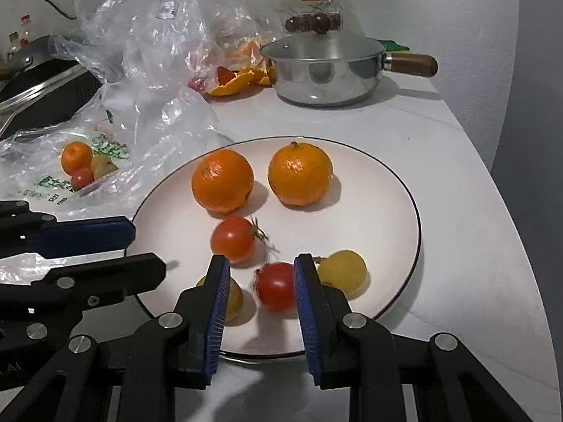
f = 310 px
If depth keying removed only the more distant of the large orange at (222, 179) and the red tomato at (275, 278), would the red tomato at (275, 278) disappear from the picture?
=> no
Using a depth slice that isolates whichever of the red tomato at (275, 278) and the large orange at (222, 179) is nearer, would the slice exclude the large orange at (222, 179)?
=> yes
